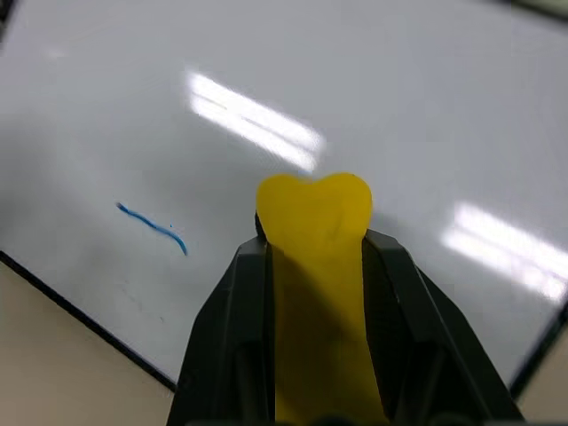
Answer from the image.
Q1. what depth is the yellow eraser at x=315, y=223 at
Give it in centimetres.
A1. 9.3 cm.

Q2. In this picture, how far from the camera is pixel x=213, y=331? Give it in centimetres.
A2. Around 6.5 cm.

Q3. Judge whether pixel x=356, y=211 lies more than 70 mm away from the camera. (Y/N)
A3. Y.

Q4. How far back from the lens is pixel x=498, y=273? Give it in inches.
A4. The depth is 4.8 in.

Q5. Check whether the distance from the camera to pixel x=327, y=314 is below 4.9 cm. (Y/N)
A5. N.

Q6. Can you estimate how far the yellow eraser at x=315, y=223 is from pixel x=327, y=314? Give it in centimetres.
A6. They're about 2.4 cm apart.

